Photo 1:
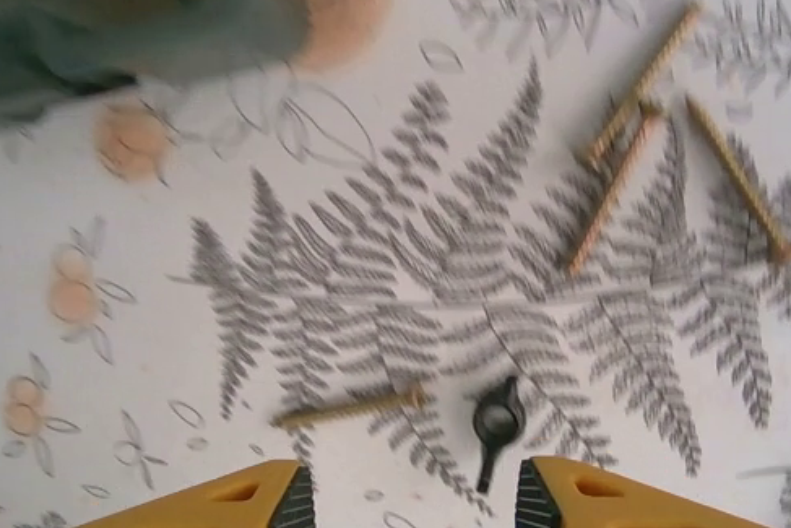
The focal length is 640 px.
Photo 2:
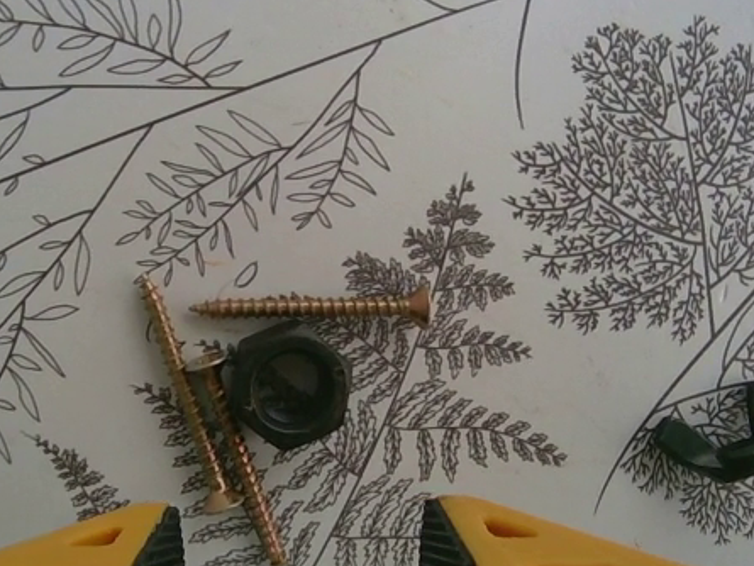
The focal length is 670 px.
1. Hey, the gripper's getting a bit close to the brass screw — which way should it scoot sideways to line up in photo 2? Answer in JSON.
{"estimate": "left"}
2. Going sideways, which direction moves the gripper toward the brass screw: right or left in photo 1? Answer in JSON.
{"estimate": "right"}
